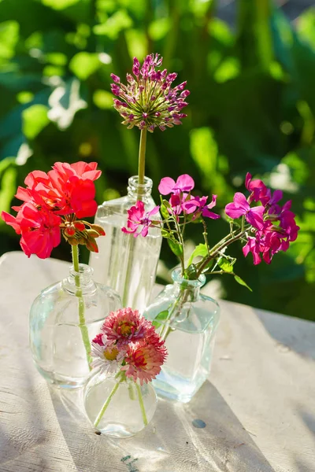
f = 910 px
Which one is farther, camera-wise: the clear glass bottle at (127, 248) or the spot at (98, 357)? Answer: The clear glass bottle at (127, 248).
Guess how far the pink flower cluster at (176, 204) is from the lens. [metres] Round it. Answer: 0.72 m.
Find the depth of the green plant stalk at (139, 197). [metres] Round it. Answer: 0.79 m.
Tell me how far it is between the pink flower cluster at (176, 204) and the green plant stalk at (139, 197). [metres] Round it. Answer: 0.08 m.
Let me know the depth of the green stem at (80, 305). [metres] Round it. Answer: 0.77 m.
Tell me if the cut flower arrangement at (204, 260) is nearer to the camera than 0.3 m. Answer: No.
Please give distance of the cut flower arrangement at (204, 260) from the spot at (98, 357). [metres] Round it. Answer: 0.12 m.
